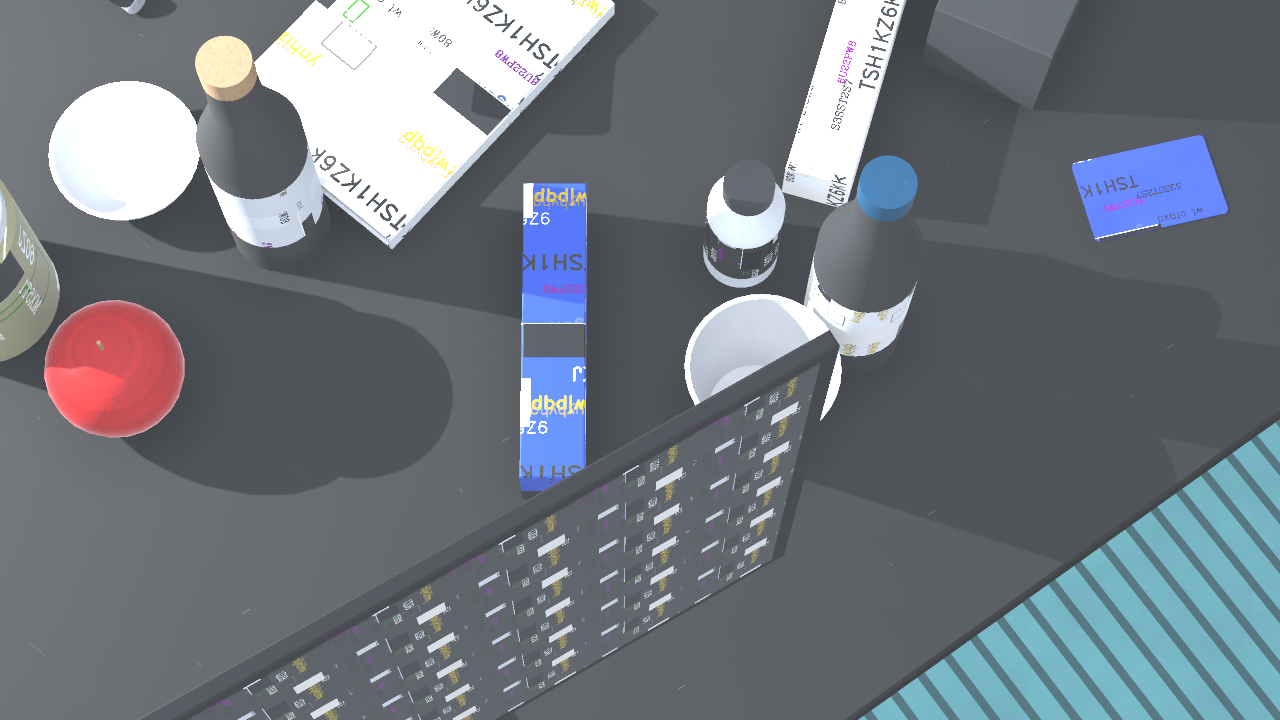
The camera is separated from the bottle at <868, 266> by 1.31 meters.
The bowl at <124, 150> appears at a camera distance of 1.50 meters.
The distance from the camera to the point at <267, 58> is 1.51 meters.
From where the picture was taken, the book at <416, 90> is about 1.50 meters away.
